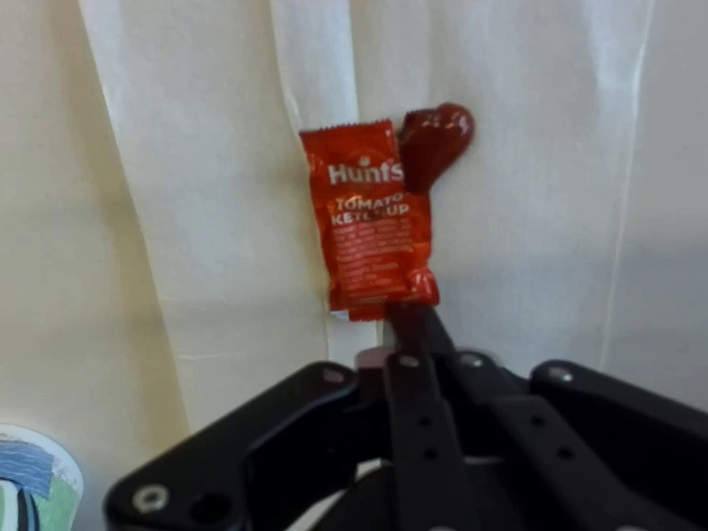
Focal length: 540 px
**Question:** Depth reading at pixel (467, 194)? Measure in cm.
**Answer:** That's 17.7 centimeters.

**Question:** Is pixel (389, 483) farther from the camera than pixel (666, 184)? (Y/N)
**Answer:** N

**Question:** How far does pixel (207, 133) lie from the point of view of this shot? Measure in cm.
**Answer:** Roughly 16.3 centimeters from the viewpoint.

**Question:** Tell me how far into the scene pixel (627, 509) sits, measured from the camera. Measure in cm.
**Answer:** Pixel (627, 509) sits about 7.7 centimeters away.

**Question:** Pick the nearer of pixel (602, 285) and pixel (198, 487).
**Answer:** That would be pixel (198, 487).

